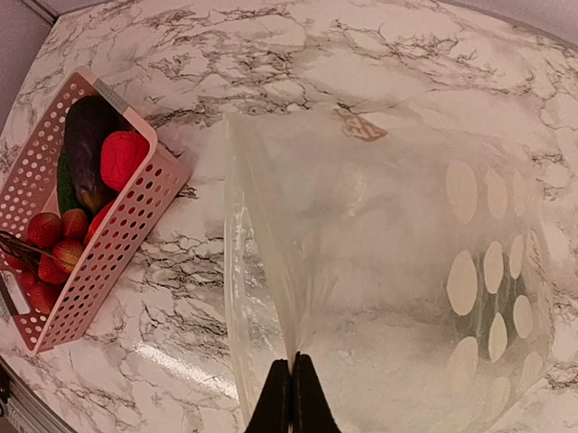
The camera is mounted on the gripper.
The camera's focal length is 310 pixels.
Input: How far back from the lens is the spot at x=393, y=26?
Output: 0.305 m.
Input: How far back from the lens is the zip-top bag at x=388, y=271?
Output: 0.266 m.
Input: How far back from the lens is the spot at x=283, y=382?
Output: 0.076 m.
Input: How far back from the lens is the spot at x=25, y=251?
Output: 0.248 m.
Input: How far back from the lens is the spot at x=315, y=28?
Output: 0.325 m.
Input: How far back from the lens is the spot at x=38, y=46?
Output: 0.515 m.
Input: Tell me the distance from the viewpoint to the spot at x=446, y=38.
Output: 0.288 m.
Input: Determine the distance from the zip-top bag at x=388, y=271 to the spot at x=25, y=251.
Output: 0.365 m.
